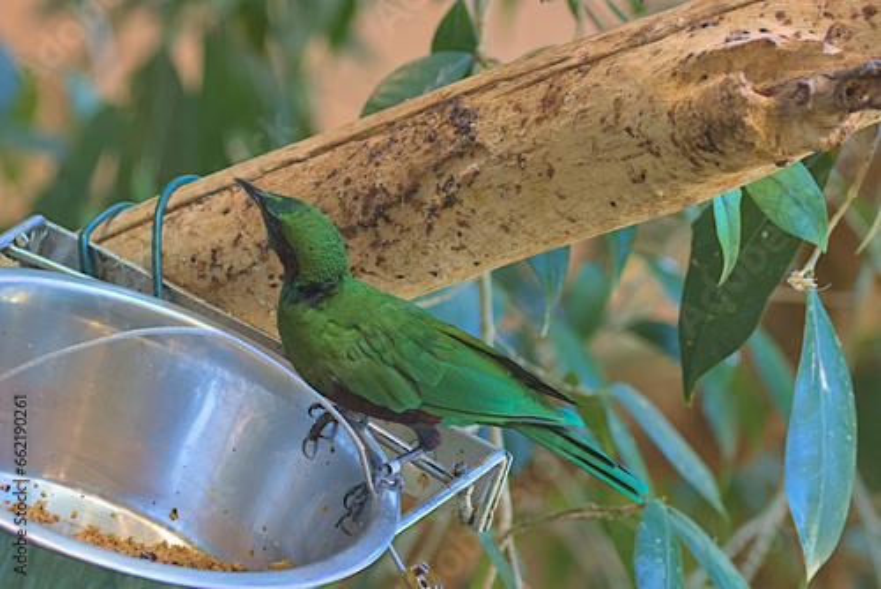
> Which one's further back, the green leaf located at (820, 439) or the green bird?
My answer is the green leaf.
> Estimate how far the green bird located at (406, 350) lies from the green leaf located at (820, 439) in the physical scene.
Around 20.0cm, point to point.
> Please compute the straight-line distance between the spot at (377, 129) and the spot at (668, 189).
Roughly 12.4cm in a straight line.
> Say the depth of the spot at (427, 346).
I'd estimate 52.6cm.
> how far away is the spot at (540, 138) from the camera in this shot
Looks like 52.9cm.
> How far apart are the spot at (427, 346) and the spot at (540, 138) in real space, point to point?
It's about 8.5cm.
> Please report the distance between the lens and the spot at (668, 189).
51.6cm.
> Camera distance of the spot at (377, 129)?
Around 57.6cm.
